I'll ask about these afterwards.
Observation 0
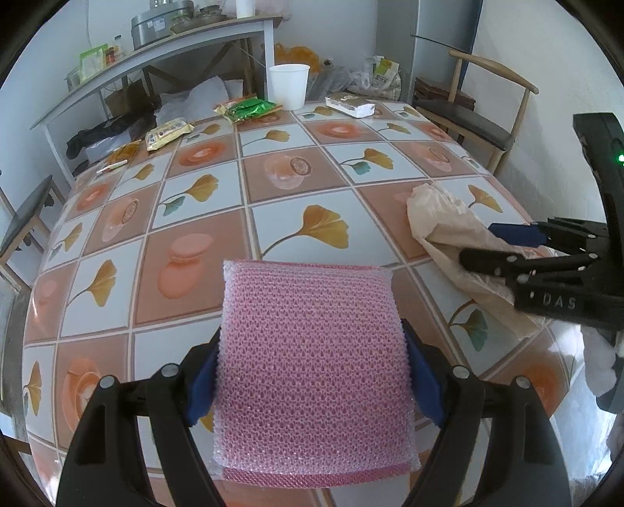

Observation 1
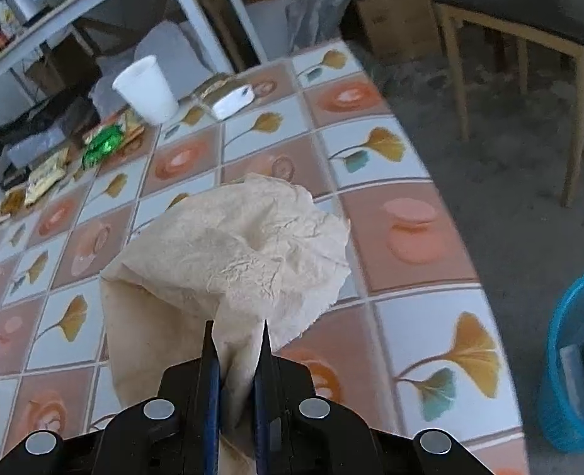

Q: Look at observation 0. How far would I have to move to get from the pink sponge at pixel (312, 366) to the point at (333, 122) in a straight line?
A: 36 cm
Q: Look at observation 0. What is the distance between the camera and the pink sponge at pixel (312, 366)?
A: 8 cm
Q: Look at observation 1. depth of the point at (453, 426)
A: 16 cm
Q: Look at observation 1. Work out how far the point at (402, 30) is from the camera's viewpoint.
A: 125 cm
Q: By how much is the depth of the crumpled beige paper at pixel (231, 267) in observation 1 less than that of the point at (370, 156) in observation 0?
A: 15 cm
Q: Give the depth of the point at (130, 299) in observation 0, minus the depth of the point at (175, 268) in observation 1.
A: 3 cm
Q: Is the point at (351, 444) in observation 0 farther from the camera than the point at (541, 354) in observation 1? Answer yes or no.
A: no
